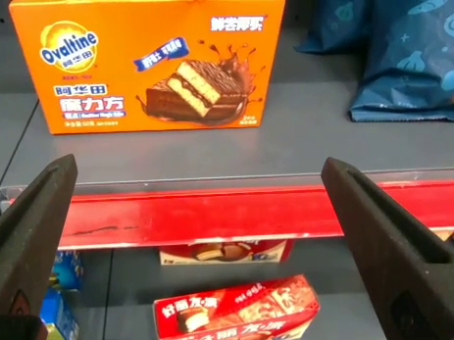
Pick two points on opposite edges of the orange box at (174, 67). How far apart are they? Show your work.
Actual size ≈ 17.0 cm
Opposite edges: (28, 67), (271, 67)
Apparent size = 271 - 28 = 243 px
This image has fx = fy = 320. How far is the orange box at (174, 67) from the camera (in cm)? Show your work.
Depth = focal length × actual size / apparent size = 320 × 17.0 / 243 = 22.4 cm
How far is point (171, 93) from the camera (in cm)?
24.0
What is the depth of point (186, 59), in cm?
22.3
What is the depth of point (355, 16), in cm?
33.0
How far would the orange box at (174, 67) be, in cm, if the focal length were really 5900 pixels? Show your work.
Depth = focal length × actual size / apparent size = 5900 × 17.0 / 243 = 412.8 cm
